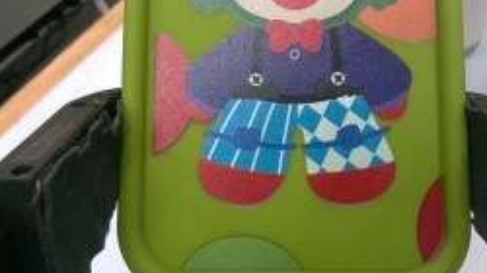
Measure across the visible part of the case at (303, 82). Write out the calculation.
Real span ≈ 6.9 cm
Opposite edges: (123, 82), (462, 82)
Apparent span = 462 - 123 = 339 px
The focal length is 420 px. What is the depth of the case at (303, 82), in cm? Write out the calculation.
Distance = focal length × real span / apparent span = 420 × 6.9 / 339 = 8.5 cm
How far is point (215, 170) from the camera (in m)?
0.085
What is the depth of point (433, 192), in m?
0.084
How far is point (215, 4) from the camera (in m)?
0.092
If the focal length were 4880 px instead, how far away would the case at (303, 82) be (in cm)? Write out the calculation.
Distance = focal length × real span / apparent span = 4880 × 6.9 / 339 = 99.3 cm
